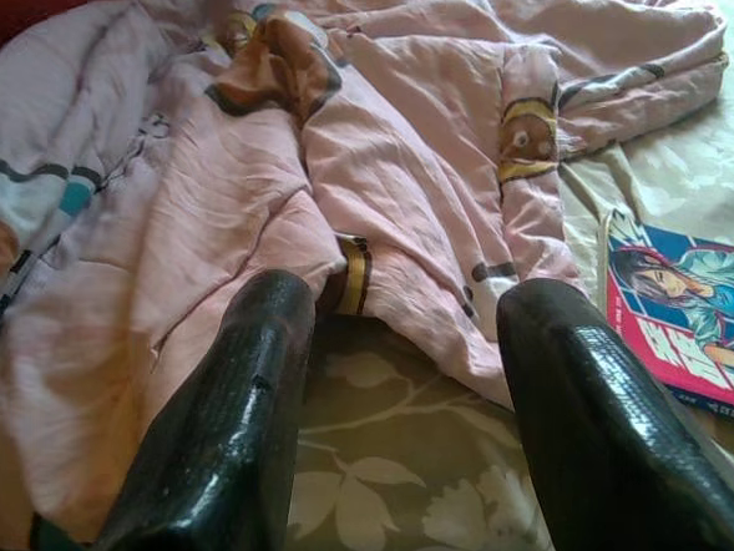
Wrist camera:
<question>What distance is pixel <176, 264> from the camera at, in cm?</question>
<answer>Approx. 25.8 centimetres.</answer>
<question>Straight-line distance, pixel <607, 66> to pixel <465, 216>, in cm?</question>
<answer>Approx. 29.6 centimetres.</answer>
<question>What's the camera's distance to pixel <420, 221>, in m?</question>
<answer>Approx. 0.311 metres.</answer>
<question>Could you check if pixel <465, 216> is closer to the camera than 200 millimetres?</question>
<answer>No.</answer>
